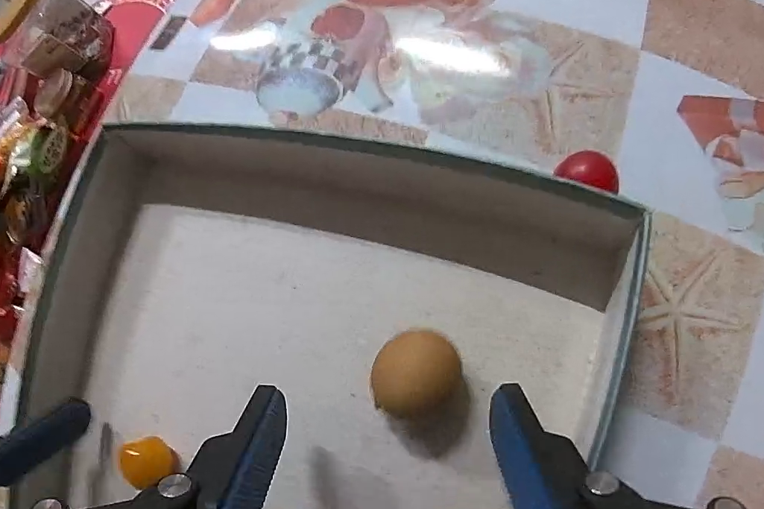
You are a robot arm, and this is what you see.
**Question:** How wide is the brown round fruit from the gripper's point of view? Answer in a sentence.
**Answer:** For the brown round fruit, the width is 25 millimetres.

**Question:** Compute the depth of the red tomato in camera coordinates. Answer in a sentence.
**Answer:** The z-distance from the camera to the red tomato is 122 millimetres.

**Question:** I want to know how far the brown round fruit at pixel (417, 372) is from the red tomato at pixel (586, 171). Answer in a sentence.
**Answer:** The actual distance between the brown round fruit and the red tomato is close to 75 millimetres.

